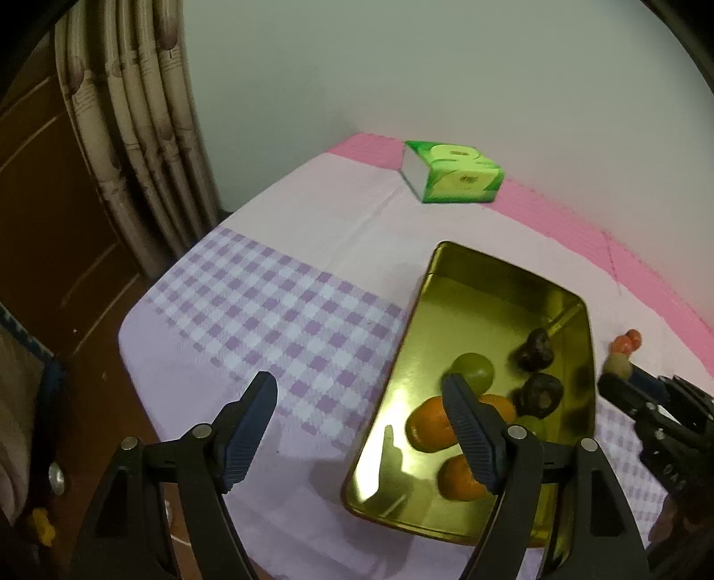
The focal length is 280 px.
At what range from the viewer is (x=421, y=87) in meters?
0.393

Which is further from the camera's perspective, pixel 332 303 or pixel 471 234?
pixel 471 234

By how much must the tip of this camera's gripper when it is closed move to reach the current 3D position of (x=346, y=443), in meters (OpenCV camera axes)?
(-0.008, 0.069, 0.052)

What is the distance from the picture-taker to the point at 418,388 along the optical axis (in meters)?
0.208

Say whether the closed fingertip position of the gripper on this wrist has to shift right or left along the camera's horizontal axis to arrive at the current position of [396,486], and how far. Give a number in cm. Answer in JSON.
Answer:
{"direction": "right", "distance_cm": 2.7}

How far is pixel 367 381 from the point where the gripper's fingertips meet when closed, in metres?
0.086

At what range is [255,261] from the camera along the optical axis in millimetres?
282

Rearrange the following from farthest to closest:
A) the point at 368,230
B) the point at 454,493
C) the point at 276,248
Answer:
the point at 368,230 > the point at 276,248 > the point at 454,493

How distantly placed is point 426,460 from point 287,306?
7.03 inches

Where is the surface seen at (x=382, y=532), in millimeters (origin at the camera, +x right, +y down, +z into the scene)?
(17, 161, 141)

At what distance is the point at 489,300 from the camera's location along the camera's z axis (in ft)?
0.866

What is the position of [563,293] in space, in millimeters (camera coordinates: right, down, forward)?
(207, -9, 221)

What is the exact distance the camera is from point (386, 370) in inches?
8.57

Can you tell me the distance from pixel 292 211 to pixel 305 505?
0.323m

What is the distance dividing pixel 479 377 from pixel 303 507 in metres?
0.159

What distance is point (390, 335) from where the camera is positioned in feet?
0.776

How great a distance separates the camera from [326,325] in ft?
0.787

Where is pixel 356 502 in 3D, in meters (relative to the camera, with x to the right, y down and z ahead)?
(-0.001, 0.140, 0.154)

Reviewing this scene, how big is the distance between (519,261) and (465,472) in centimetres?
26.7

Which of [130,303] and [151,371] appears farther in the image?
[130,303]

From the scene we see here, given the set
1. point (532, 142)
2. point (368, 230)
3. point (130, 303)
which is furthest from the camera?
point (130, 303)

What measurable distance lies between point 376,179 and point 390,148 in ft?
0.452

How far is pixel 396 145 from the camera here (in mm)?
483

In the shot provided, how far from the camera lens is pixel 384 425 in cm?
19.0

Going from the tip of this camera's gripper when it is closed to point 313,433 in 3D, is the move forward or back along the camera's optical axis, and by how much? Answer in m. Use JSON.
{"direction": "forward", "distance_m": 0.055}

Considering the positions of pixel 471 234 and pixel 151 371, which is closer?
pixel 151 371

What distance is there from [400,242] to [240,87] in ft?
2.279
